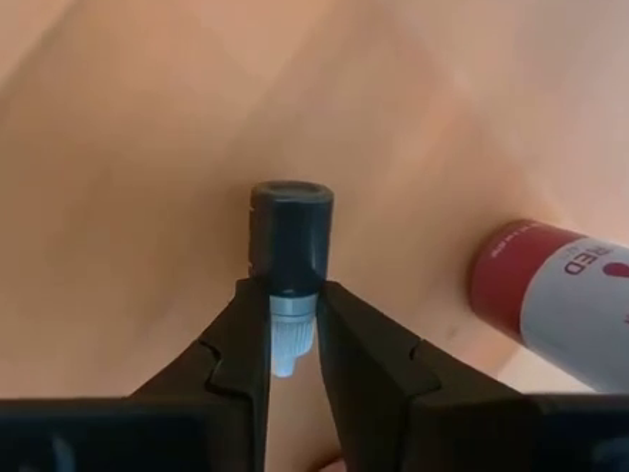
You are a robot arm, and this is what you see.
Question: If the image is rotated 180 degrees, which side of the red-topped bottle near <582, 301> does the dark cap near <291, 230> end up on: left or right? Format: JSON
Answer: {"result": "right"}

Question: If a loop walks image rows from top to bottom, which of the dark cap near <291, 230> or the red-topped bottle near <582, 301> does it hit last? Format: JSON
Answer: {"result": "the red-topped bottle"}

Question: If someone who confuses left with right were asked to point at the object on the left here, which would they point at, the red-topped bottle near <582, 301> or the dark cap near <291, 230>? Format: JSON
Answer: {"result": "the red-topped bottle"}

